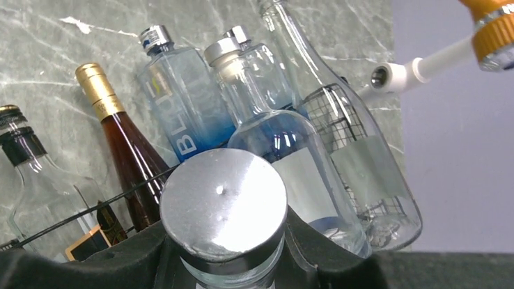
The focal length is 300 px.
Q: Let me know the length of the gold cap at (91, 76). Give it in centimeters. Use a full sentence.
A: At full length, the gold cap at (91, 76) measures close to 6.1 cm.
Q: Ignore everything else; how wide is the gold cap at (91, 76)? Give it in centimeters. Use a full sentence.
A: To fit around the gold cap at (91, 76), the fingers should spread 2.7 cm.
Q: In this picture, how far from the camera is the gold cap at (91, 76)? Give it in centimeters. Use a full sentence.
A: The camera depth at the gold cap at (91, 76) is 32.1 cm.
